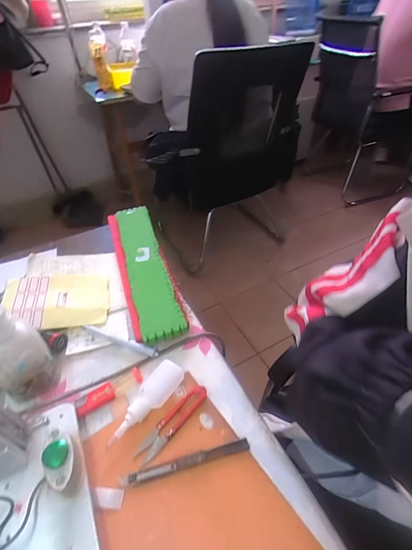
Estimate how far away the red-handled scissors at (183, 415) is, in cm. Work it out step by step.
Opposite edges: (206, 391), (141, 464)
Actual size parallel to the image plane ~ 11.3 cm
Size in the image = sqrt((206 - 141)**2 + (464 - 391)**2) = 98 px
Focal length ~ 300 px
Distance = focal length * actual size / size in the image = 300 * 11.3 / 98 = 34.6 cm
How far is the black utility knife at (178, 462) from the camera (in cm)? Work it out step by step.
Opposite edges: (120, 482), (248, 443)
Actual size parallel to the image plane ~ 14.0 cm
Size in the image = sqrt((248 - 120)**2 + (482 - 443)**2) = 134 px
Distance = focal length * actual size / size in the image = 300 * 14.0 / 134 = 31.3 cm
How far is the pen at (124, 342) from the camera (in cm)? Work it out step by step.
Opposite edges: (83, 327), (158, 355)
Actual size parallel to the image plane ~ 11.5 cm
Size in the image = sqrt((158 - 83)**2 + (355 - 327)**2) = 80 px
Distance = focal length * actual size / size in the image = 300 * 11.5 / 80 = 43.1 cm
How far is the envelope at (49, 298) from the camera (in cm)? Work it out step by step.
Opposite edges: (1, 304), (109, 299)
Actual size parallel to the image plane ~ 17.4 cm
Size in the image = sqrt((109 - 1)**2 + (304 - 299)**2) = 108 px
Distance = focal length * actual size / size in the image = 300 * 17.4 / 108 = 48.3 cm
